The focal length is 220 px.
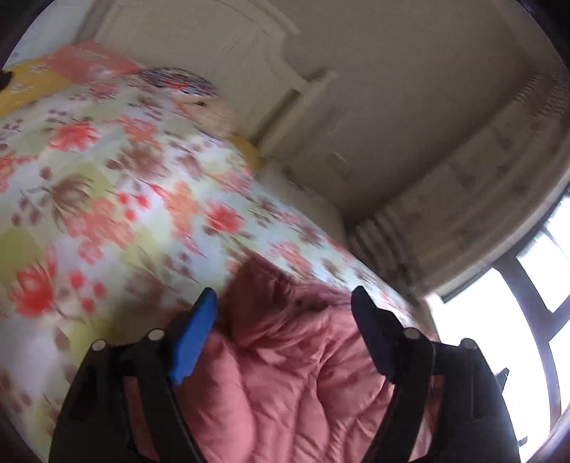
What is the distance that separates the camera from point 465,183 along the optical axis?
78.9cm

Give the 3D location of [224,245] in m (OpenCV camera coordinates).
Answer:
(-0.087, 0.017, 0.316)

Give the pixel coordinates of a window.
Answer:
(527, 342)

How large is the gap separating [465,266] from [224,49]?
1.40 metres

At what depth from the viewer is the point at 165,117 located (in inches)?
11.98

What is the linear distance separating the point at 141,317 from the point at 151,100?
37.8cm

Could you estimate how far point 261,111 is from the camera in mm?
962

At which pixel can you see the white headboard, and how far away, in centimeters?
(249,53), 77.7 centimeters

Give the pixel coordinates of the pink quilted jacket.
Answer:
(285, 385)

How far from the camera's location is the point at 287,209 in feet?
1.69

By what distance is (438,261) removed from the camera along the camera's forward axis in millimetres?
724

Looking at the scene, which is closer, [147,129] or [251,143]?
[147,129]

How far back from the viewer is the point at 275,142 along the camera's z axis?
1.05 metres

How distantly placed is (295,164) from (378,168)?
481 mm

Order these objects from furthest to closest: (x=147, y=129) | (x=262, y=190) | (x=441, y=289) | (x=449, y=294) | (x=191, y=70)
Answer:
(x=449, y=294), (x=191, y=70), (x=441, y=289), (x=262, y=190), (x=147, y=129)

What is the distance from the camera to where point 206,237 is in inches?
11.82

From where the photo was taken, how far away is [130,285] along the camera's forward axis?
0.17 meters

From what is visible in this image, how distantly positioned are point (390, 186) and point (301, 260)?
1.04 m

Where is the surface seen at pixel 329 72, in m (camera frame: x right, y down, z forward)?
(0.214, -0.760, 0.816)

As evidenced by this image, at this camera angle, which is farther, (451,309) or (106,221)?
(451,309)
